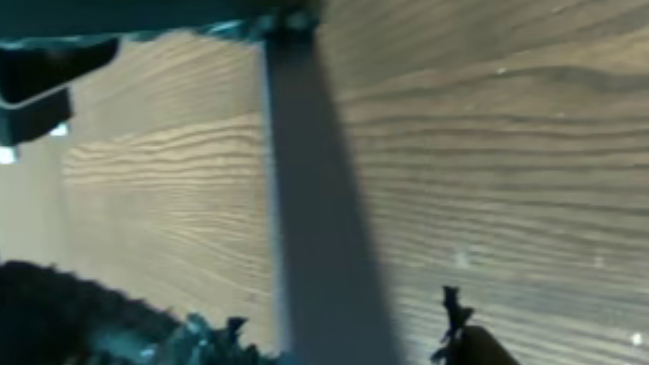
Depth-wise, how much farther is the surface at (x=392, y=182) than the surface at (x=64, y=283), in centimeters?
12.2
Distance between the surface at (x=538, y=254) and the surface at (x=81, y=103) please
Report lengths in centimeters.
55.8
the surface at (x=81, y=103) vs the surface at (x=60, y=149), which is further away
surface at (x=60, y=149)
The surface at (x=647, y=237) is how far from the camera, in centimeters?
19.1
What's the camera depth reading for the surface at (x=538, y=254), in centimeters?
22.6
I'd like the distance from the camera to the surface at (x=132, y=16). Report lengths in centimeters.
8.1
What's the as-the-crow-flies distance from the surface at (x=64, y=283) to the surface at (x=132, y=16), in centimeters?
9.7
